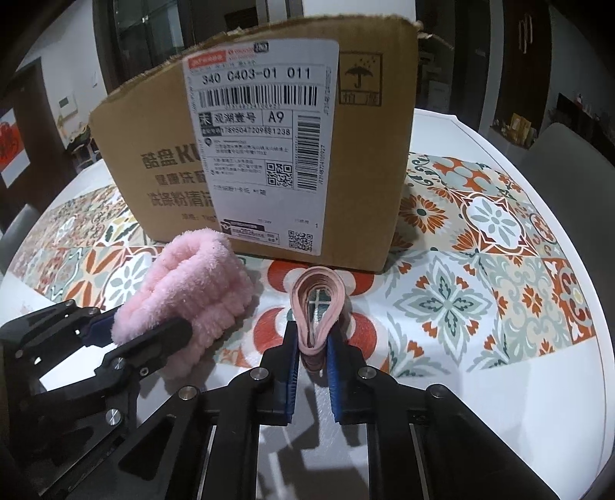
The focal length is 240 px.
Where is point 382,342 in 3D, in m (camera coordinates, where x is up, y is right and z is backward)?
(-0.046, 0.043, -0.132)

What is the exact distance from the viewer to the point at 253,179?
12.0 cm

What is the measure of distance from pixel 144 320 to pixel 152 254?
0.439ft

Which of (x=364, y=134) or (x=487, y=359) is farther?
(x=487, y=359)

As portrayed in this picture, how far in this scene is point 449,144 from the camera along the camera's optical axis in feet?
1.02

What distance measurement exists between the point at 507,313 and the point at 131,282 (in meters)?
0.32

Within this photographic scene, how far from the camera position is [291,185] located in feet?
0.39

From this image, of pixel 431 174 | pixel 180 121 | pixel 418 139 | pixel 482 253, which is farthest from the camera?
pixel 418 139

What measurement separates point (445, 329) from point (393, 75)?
0.466 ft

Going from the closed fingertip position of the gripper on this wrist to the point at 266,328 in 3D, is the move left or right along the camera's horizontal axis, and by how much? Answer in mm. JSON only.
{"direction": "left", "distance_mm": 29}

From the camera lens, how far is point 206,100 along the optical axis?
8.5 centimetres

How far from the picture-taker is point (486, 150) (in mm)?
305

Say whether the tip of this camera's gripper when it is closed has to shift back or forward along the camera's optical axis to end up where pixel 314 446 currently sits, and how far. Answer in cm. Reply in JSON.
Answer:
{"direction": "back", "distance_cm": 3.2}

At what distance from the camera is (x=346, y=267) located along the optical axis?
161 mm

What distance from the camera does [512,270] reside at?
151 mm

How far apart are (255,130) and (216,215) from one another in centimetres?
7.1

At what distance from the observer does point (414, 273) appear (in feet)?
0.53

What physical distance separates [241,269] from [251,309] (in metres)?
0.03

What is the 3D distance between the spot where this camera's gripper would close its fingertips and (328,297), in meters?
0.03

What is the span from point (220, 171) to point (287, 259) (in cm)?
8.2

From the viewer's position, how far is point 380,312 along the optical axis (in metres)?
0.14

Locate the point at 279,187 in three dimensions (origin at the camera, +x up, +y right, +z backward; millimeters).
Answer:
(41, -17, -121)

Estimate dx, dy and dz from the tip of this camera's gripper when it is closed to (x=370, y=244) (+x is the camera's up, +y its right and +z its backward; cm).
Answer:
(4.9, 3.4, -0.9)

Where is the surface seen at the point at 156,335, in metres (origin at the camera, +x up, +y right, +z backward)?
(-0.034, -0.074, -0.092)

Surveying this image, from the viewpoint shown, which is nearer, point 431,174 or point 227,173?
point 227,173

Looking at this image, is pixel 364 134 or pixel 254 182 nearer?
pixel 364 134

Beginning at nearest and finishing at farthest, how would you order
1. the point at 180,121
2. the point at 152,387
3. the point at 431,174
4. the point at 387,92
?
the point at 387,92 < the point at 180,121 < the point at 152,387 < the point at 431,174
